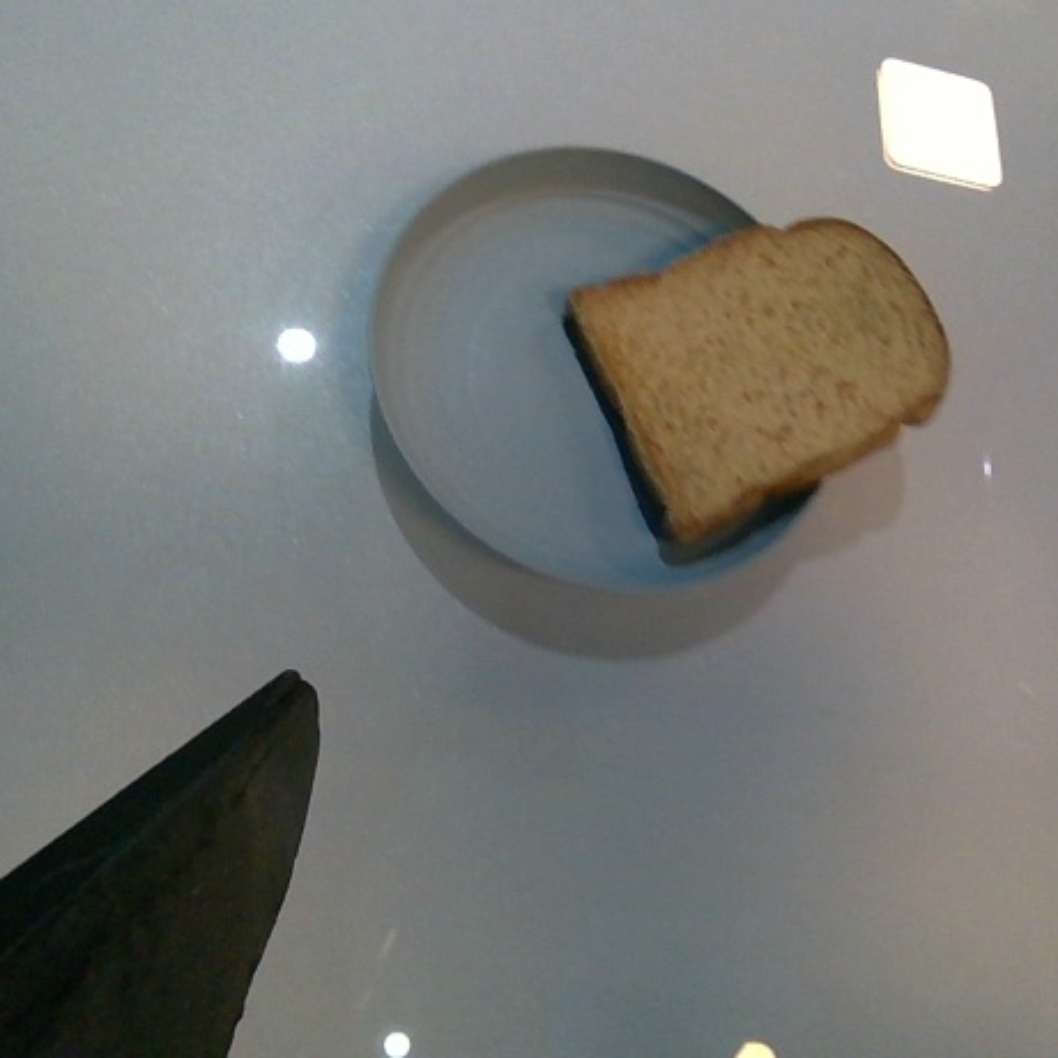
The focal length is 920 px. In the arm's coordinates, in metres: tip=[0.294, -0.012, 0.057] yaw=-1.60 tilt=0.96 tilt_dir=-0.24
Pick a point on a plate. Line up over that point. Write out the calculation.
Plate: pixel (493, 415)
Going straight down, the gripper lands at: (413, 844)
Gap right in the picture ≈ 0.014 m
Gap up in the picture ≈ 0.161 m
Picture right, in the arm's axes = (cos(yaw), sin(yaw)) = (cos(-1.60), sin(-1.60)) = (-0.029, -1.000)
Picture up, in the arm's axes = (-sin(yaw), cos(yaw)) = (1.000, -0.029)
Move = gap right * picture right + gap up * picture up = 0.014 * (-0.029, -1.000) + 0.161 * (1.000, -0.029) = (0.161, -0.019) m
New position = tip + move = (0.294, -0.012) + (0.161, -0.019) = (0.455, -0.031) m
Distance to move = sqrt(0.161^2 + (-0.019)^2) = 0.162 m
Lined up before moving (within 0.02 m)? 0.162 >= 0.02, so no
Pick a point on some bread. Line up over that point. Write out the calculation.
Bread: pixel (773, 357)
Going straight down, the gripper lands at: (413, 844)
Gap right in the picture ≈ 0.121 m
Gap up in the picture ≈ 0.187 m
Picture right, in the arm's axes = (cos(yaw), sin(yaw)) = (cos(-1.60), sin(-1.60)) = (-0.029, -1.000)
Picture up, in the arm's axes = (-sin(yaw), cos(yaw)) = (1.000, -0.029)
Move = gap right * picture right + gap up * picture up = 0.121 * (-0.029, -1.000) + 0.187 * (1.000, -0.029) = (0.183, -0.126) m
New position = tip + move = (0.294, -0.012) + (0.183, -0.126) = (0.477, -0.138) m
Distance to move = sqrt(0.183^2 + (-0.126)^2) = 0.222 m
Lined up before moving (within 0.02 m)? 0.222 >= 0.02, so no
